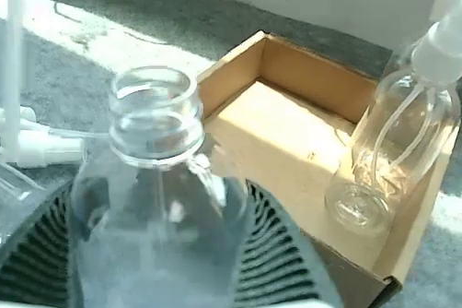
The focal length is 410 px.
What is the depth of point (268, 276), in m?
0.088
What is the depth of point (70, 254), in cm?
9.4
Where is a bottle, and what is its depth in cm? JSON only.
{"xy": [160, 209], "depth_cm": 9.6}
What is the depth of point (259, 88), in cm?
34.7
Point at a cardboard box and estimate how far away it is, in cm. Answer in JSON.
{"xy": [282, 105], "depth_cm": 33.3}
